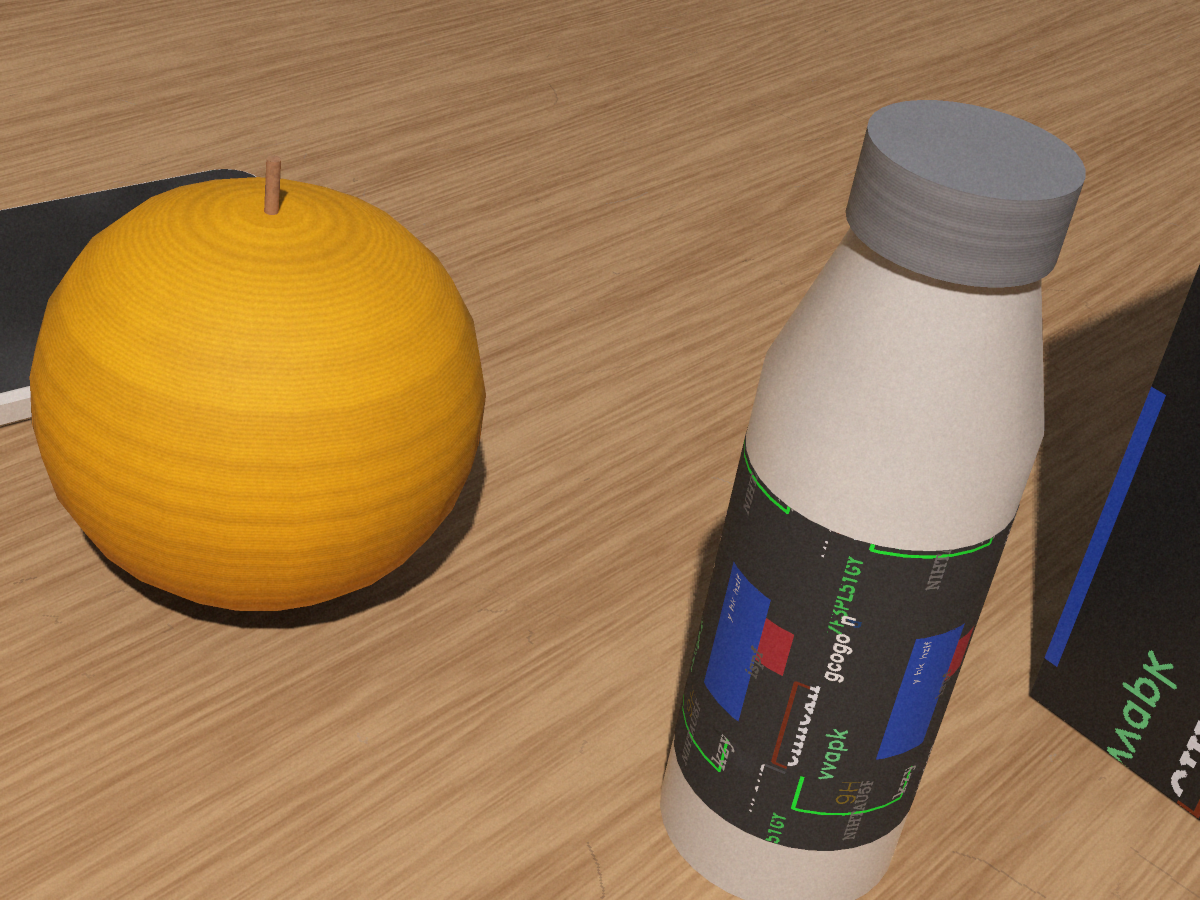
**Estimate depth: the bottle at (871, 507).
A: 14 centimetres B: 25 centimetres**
B: 25 centimetres

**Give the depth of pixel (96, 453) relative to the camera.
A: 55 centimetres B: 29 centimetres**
B: 29 centimetres

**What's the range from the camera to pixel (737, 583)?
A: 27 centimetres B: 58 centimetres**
A: 27 centimetres

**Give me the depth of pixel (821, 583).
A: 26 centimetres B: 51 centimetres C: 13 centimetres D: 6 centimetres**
A: 26 centimetres

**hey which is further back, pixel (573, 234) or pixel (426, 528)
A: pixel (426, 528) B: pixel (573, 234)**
B: pixel (573, 234)

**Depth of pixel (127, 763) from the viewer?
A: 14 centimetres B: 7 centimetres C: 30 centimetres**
C: 30 centimetres

